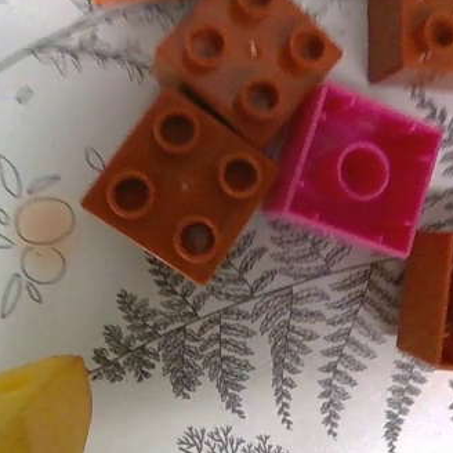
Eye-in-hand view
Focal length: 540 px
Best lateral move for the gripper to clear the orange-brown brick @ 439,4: left.
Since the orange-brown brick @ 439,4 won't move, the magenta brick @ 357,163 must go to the right in the image to meet it.
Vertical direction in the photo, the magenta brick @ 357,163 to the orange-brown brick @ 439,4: up.
